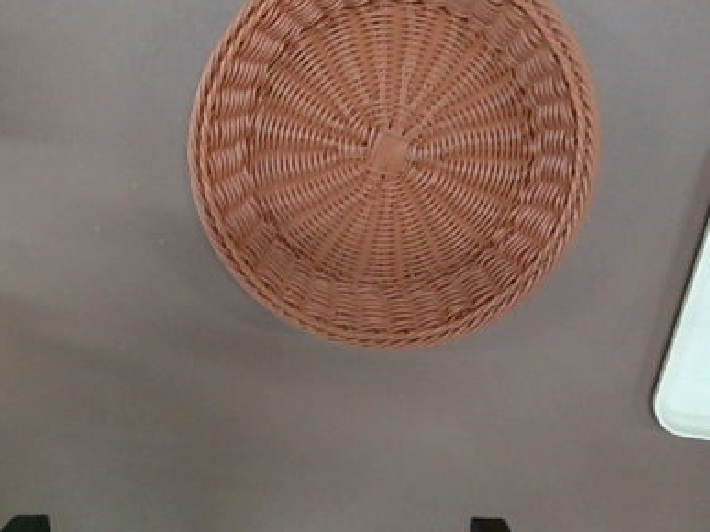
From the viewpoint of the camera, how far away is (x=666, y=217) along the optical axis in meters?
0.590

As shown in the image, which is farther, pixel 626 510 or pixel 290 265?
pixel 626 510

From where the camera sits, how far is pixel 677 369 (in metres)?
0.622

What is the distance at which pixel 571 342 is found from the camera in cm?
61.6

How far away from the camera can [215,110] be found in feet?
1.699

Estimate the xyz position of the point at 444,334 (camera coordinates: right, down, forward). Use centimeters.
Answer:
(6.9, 5.4, 55.3)

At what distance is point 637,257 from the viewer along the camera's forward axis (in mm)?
598

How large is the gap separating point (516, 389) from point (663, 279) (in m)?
0.152

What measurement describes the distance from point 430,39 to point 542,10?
0.085m

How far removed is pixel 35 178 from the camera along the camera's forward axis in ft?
1.879

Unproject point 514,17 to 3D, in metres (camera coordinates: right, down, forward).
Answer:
(0.110, -0.171, 0.506)

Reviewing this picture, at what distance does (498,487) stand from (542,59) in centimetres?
37.2

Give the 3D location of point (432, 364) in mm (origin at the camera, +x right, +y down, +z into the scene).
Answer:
(66, 86, 618)

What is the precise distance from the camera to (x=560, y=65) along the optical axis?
1.660 ft

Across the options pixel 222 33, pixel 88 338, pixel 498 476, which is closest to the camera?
pixel 222 33

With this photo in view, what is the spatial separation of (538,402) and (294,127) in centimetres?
31.7

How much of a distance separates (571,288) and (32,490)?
522mm

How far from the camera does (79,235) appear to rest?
585mm

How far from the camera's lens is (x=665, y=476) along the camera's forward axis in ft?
2.128

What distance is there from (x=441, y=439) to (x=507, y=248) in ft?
0.622

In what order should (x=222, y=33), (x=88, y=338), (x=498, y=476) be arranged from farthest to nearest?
1. (x=498, y=476)
2. (x=88, y=338)
3. (x=222, y=33)

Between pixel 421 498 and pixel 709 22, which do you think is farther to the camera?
pixel 421 498

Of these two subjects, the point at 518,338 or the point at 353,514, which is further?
the point at 353,514
